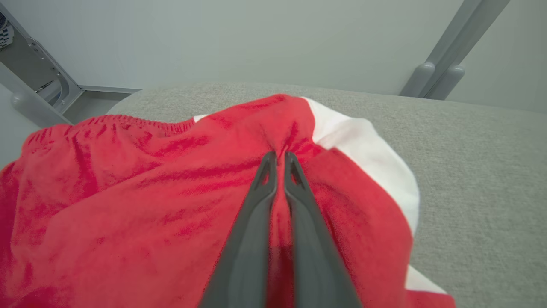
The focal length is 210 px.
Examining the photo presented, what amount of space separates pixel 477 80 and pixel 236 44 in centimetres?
53.7

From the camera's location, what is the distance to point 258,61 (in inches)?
19.05

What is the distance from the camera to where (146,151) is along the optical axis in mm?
145

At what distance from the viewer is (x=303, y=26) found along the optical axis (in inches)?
15.95

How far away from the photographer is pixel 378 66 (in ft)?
1.48

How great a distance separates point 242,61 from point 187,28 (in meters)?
0.13

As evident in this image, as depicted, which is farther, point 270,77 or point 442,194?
point 270,77

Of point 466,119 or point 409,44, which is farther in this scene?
point 409,44

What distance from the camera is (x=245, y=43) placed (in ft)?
1.49

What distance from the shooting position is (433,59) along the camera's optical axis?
417mm

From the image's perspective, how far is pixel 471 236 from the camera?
4.84 inches

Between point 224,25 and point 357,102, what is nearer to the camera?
point 357,102

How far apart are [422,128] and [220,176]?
0.17 metres

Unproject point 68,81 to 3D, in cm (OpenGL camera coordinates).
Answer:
(-61.1, 19.5, -59.5)

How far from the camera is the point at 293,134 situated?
0.461ft

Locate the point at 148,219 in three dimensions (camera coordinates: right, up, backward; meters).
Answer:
(-0.069, -0.040, -0.114)

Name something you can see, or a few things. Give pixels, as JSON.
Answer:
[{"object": "white panel", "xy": [367, 150]}, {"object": "gathered hem", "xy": [128, 122]}]

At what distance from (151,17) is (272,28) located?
262 millimetres
